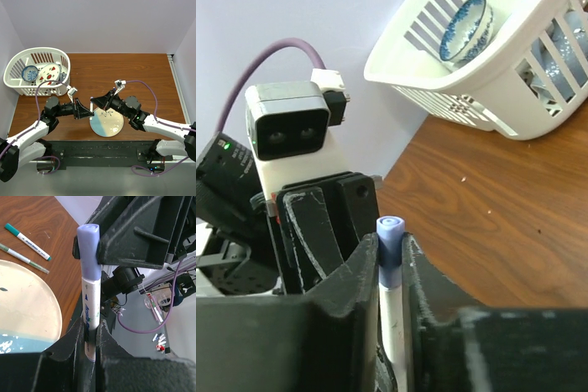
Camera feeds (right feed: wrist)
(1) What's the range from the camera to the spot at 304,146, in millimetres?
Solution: about 206 mm
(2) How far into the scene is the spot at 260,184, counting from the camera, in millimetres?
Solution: about 260 mm
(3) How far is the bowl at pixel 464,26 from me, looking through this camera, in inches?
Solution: about 24.3 in
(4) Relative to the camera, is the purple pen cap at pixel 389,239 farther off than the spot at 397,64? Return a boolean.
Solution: false
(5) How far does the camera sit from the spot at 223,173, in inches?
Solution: about 9.7 in
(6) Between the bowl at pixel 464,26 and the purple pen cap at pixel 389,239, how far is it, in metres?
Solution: about 0.597 m
